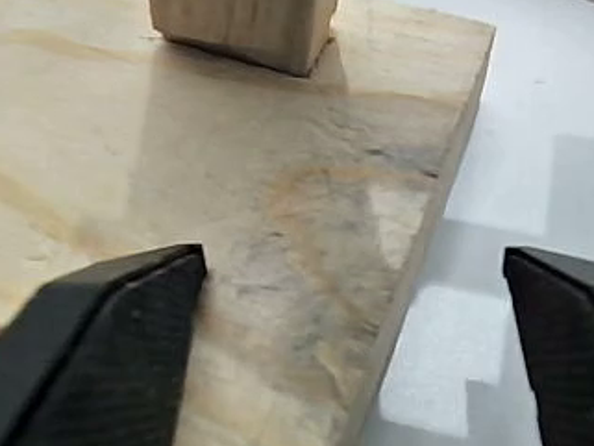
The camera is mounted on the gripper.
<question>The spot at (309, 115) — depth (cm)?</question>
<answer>12.2</answer>
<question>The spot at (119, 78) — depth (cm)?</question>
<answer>13.4</answer>
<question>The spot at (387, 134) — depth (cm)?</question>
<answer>11.8</answer>
